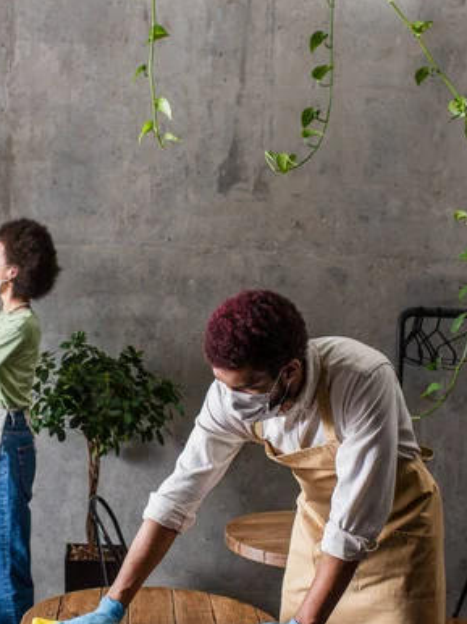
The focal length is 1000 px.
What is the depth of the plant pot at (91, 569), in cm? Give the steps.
Opposite edges: (63, 566), (120, 566)
Actual size ≈ 24.1 cm
Size in pixels = 120 - 63 = 57 px
Distance from the camera = focal length * actual size / size in pixels = 1000 * 24.1 / 57 = 422.8 cm
